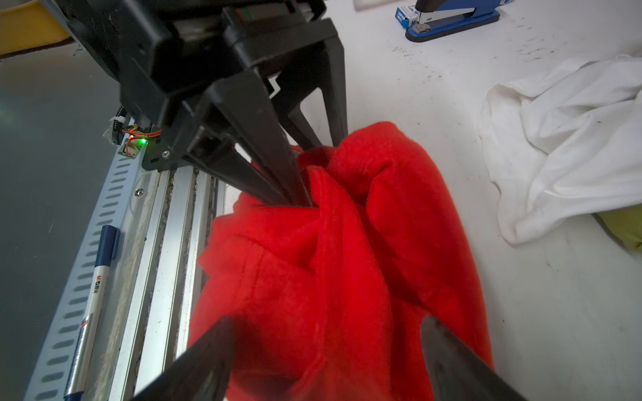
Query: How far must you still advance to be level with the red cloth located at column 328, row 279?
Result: Approx. 0.9 cm.
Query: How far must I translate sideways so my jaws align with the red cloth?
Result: Right 0.3 cm.
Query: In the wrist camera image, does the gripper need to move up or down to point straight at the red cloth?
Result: Up.
